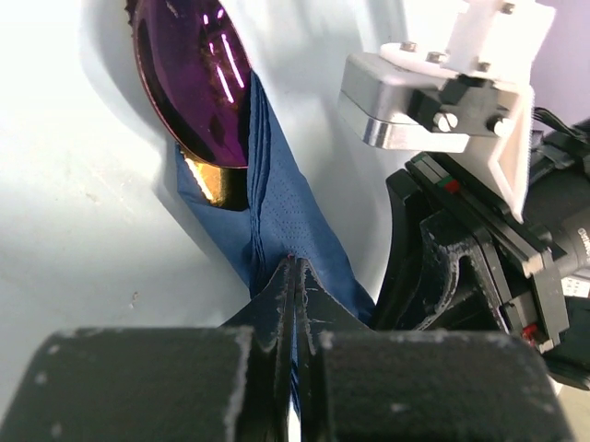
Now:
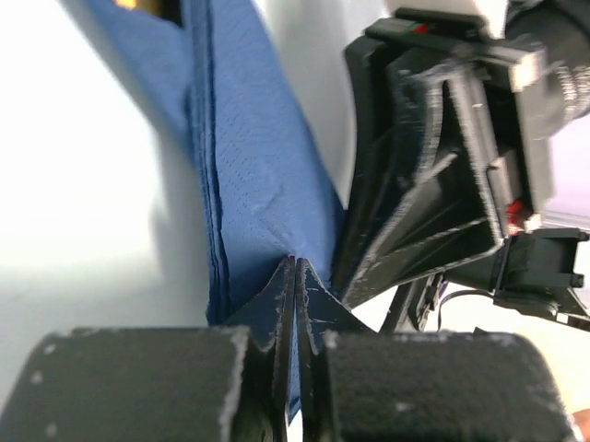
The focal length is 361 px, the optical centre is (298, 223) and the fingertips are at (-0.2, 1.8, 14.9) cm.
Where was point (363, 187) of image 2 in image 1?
[394, 289]
